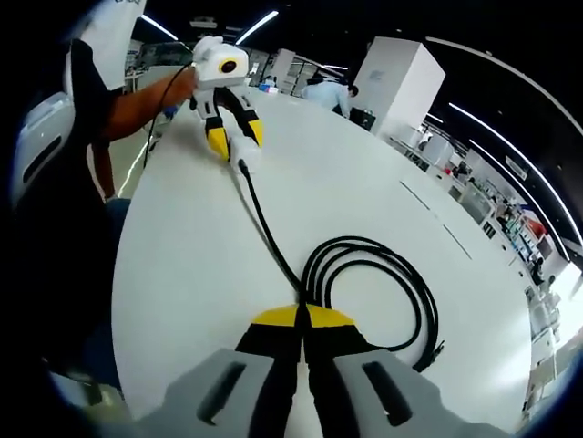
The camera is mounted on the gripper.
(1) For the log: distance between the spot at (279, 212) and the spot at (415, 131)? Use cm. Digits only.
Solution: 279.4
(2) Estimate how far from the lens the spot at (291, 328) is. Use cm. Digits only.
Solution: 8.3
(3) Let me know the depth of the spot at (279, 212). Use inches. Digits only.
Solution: 7.9
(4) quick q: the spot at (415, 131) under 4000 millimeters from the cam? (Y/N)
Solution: Y
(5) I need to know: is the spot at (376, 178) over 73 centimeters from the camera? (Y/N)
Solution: N
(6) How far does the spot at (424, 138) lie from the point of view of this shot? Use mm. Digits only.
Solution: 2169
